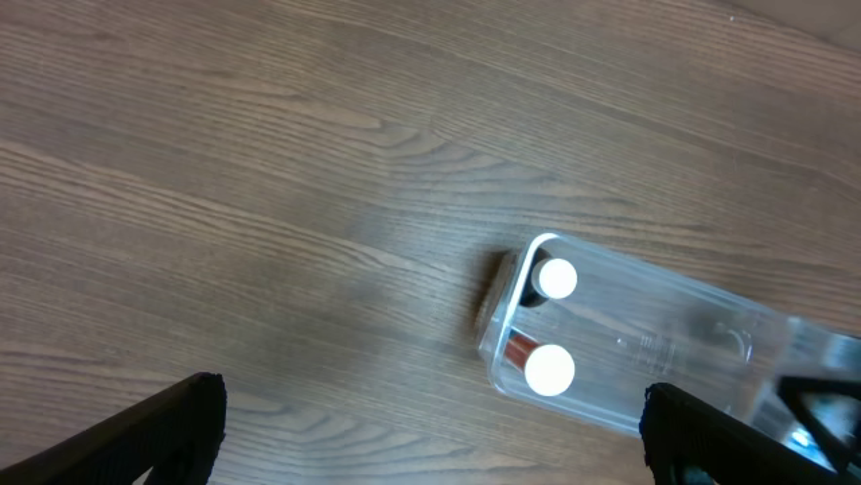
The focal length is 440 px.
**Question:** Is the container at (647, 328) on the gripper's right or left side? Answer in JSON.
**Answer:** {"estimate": "right"}

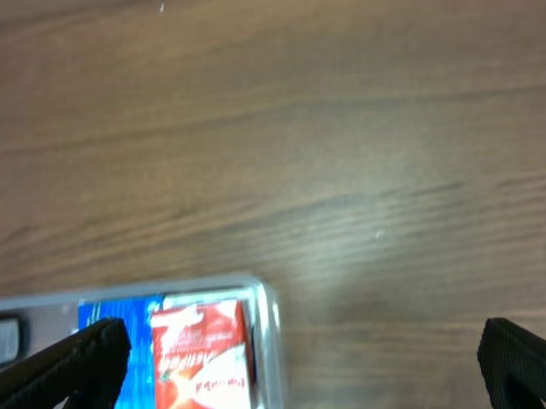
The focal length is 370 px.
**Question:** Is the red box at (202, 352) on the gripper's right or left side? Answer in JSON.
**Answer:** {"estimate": "left"}

